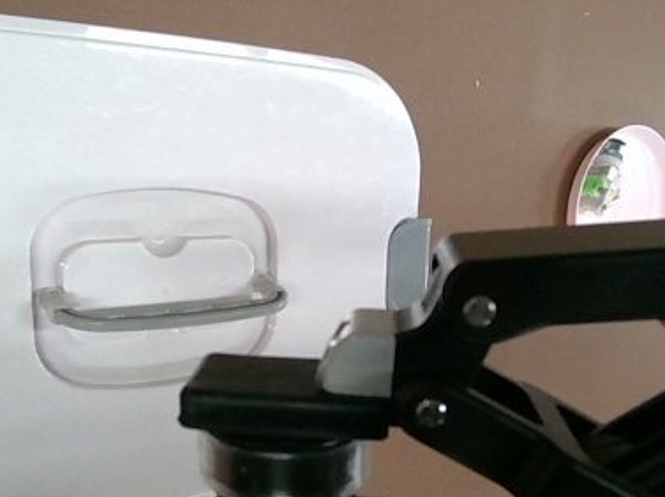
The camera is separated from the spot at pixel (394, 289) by 41.0 cm.
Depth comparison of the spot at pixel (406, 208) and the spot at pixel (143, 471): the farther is the spot at pixel (406, 208).
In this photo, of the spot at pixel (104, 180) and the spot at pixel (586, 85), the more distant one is the spot at pixel (586, 85).
